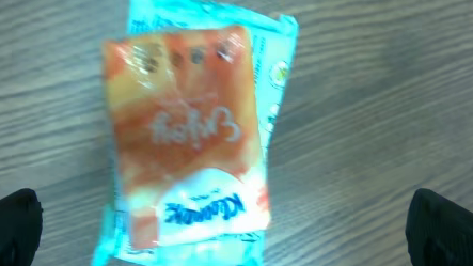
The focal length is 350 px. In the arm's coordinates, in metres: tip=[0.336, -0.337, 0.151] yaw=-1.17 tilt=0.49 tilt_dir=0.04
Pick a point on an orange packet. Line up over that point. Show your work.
Orange packet: pixel (177, 75)
Going straight down, the gripper lands at: (201, 183)
Gap right in the image ≈ -0.009 m
Gap up in the image ≈ 0.038 m
Image right, in the arm's axes = (cos(yaw), sin(yaw)) = (cos(-1.17), sin(-1.17)) = (0.390, -0.921)
Image up, in the arm's axes = (-sin(yaw), cos(yaw)) = (0.921, 0.390)
Move = gap right × image right + gap up × image up = -0.009 × (0.390, -0.921) + 0.038 × (0.921, 0.390) = (0.031, 0.023) m
Target = tip + move = (0.336, -0.337) + (0.031, 0.023) = (0.367, -0.314) m
Distance to move = √(0.031² + 0.023²) = 0.039 m
Already lined up (within 0.02 m)? 0.039 ≥ 0.02, so no
